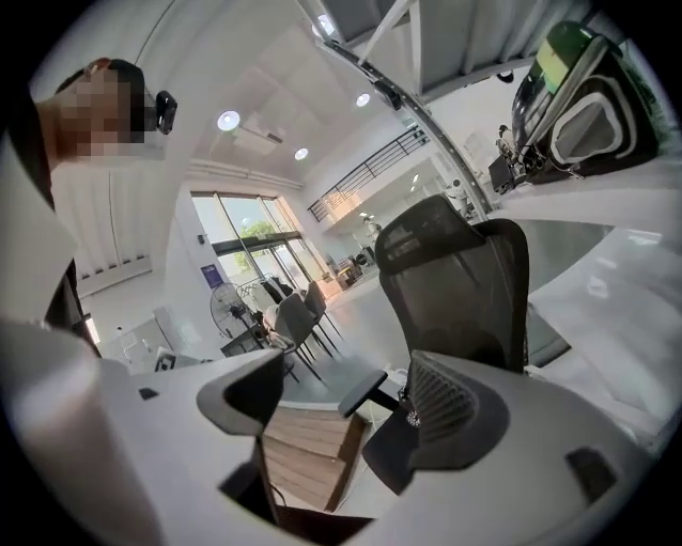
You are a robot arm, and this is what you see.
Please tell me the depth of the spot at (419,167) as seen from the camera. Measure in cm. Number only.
478.9

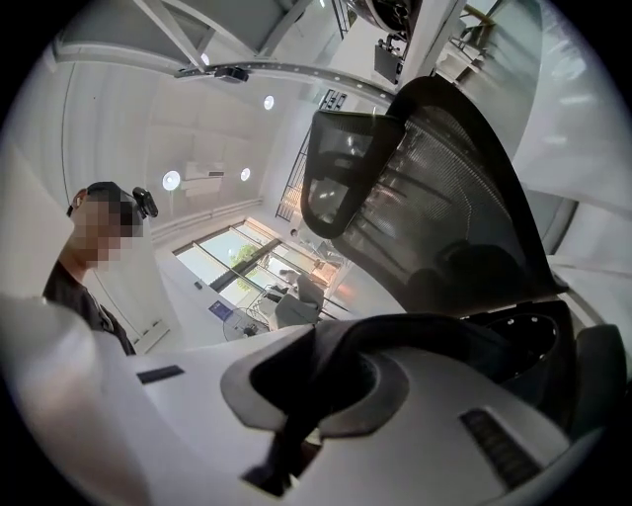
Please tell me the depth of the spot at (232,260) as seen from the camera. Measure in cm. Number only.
432.9

